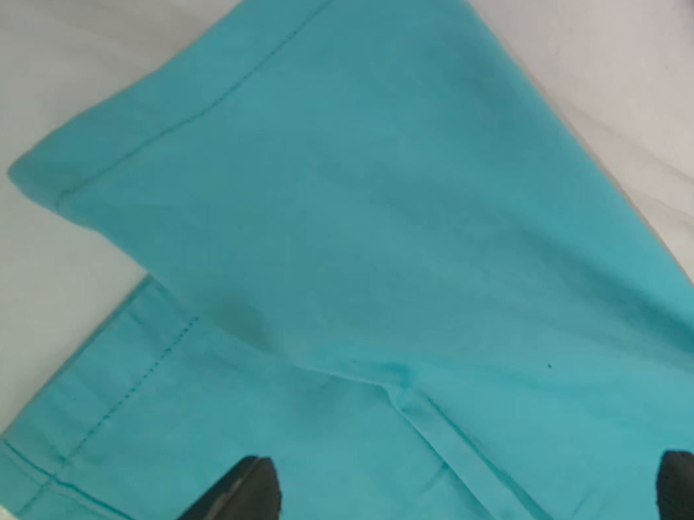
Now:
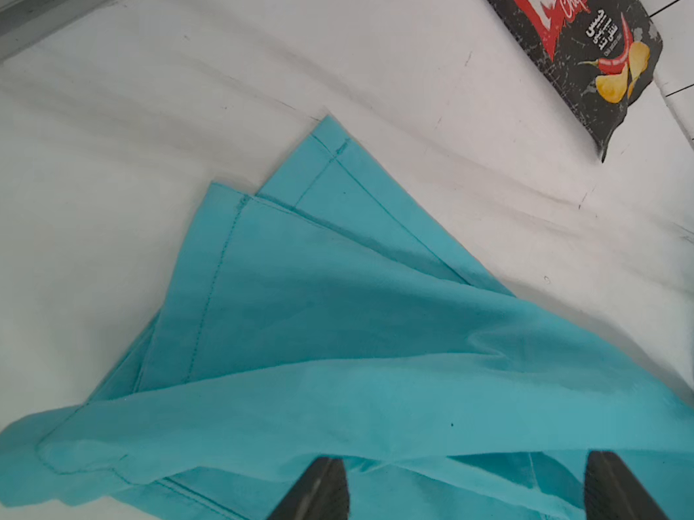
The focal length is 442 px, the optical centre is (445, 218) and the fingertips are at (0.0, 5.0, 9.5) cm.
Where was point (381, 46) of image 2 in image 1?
out of view
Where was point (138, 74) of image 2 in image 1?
out of view
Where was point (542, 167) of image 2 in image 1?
[687, 137]
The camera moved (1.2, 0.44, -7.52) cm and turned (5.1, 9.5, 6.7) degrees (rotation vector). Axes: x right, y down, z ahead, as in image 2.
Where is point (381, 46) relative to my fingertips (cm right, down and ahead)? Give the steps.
Same point in image 1: out of view, so can't triangulate
Depth ≈ 27.0 cm
Right of the camera ≈ -4.0 cm
Down from the camera ≈ -9.8 cm
From the fingertips = (right, down, depth) - fingertips = (-4.0, -9.8, 27.0) - (0.0, 5.0, 9.5) = (-4.0, -14.8, 17.5) cm
Between the fingers? no
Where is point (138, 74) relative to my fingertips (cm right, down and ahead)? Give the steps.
Same point in image 1: out of view, so can't triangulate
Depth ≈ 19.8 cm
Right of the camera ≈ -13.8 cm
Down from the camera ≈ -6.0 cm
From the fingertips = (right, down, depth) - fingertips = (-13.8, -6.0, 19.8) - (0.0, 5.0, 9.5) = (-13.8, -11.0, 10.3) cm
Between the fingers? no
